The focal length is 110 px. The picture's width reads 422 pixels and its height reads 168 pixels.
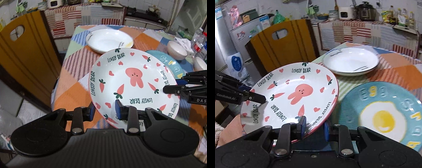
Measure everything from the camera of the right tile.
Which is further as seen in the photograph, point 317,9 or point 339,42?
point 317,9

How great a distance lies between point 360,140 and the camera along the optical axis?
0.241 feet

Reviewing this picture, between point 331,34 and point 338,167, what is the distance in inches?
64.76

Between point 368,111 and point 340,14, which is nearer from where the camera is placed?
point 368,111

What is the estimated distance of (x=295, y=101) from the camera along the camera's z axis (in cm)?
19.8

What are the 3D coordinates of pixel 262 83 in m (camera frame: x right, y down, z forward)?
(-0.122, -0.003, 0.228)

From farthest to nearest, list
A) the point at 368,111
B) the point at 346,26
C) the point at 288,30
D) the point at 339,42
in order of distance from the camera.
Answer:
the point at 339,42 → the point at 346,26 → the point at 288,30 → the point at 368,111

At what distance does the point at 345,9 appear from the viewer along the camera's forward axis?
1269 millimetres

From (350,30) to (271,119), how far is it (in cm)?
139.9

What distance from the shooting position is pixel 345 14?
130.4 centimetres

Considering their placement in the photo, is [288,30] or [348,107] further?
[288,30]

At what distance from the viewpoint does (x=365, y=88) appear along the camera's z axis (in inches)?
10.11

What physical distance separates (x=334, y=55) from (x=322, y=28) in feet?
4.258

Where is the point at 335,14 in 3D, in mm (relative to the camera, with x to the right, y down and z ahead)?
(283, -1103, 1517)

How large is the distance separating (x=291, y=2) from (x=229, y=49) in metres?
1.656

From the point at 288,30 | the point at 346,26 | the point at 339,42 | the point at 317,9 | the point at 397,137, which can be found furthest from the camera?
the point at 317,9

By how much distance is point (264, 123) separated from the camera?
0.171 metres

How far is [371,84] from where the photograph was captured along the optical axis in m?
0.258

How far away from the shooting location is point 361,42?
1.248m

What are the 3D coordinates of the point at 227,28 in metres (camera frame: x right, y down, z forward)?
(-1.244, -0.830, 1.041)

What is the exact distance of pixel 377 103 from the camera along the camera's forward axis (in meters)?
0.235

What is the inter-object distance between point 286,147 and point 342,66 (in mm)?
372

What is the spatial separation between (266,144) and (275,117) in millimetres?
124
